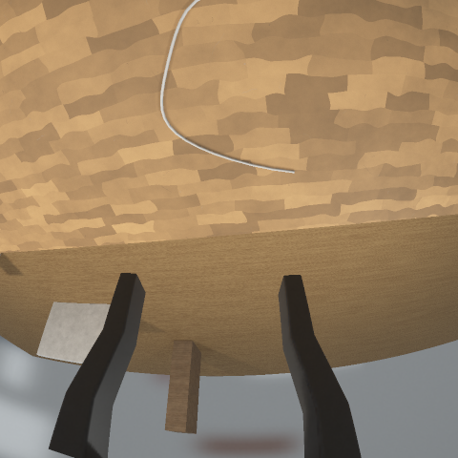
What's the distance to pixel <270, 35> from the camera position, in inches? Leave out the unit.
Answer:
10.1
what's the forward distance to pixel <405, 5> from the fingertips along the gripper's axis
[inches] Leave out the unit.
Answer:
10.2
Pixel <405, 5> on the left side of the tool? Answer yes or no.
Answer:
no
Pixel <270, 35>: left or right of the hand?
Answer:
right
